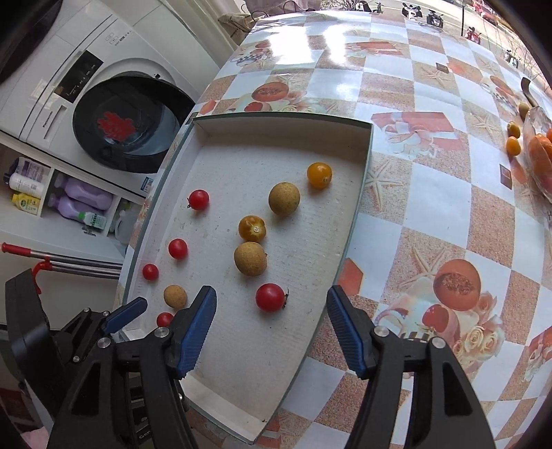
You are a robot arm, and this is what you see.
> Can you estimate how wide the red tomato at (271, 298) actually is?
2.3 cm
> Checking: how far is the washing machine at (110, 122) from my camera right now?
42.7 cm
> Which sits in front relative to the camera, the tray at (234, 156) or the red tomato at (271, 298)?
the red tomato
